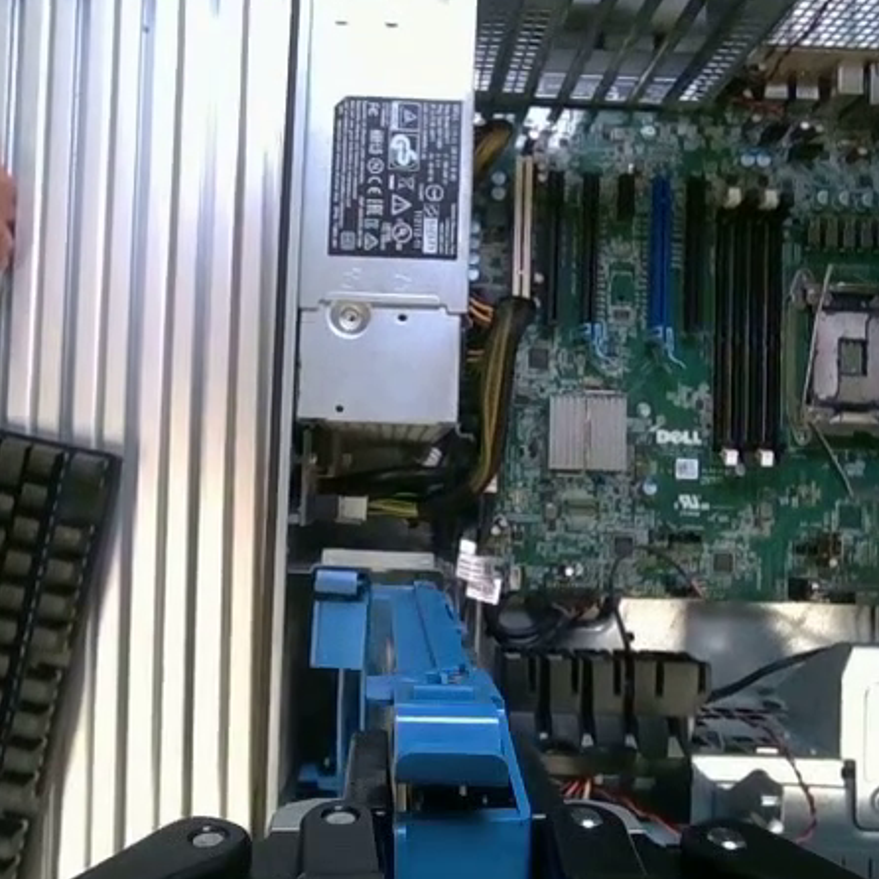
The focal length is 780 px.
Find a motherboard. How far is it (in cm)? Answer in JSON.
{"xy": [765, 353], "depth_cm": 44.3}
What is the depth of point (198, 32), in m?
0.474
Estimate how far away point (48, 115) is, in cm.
47.4
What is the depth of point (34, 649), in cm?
42.8
